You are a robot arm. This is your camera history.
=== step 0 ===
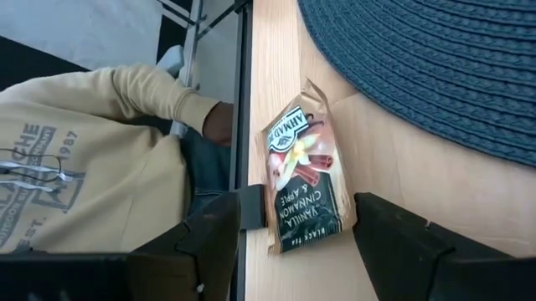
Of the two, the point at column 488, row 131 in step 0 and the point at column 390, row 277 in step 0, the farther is the point at column 488, row 131 in step 0.
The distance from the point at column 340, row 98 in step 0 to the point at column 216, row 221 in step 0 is 5 inches.
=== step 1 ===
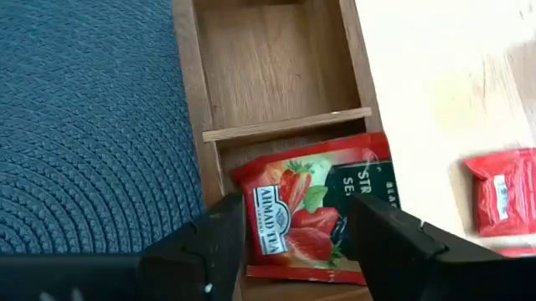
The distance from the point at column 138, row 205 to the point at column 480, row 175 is 9 inches.
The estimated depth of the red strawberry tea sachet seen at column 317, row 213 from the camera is 5 inches.
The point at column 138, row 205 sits 6 inches from the camera.
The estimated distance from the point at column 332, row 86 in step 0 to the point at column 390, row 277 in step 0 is 5 inches.
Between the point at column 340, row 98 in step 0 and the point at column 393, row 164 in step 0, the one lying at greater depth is the point at column 340, row 98 in step 0.
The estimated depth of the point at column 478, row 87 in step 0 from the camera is 4 inches.
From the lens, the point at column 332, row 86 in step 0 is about 7 inches away.
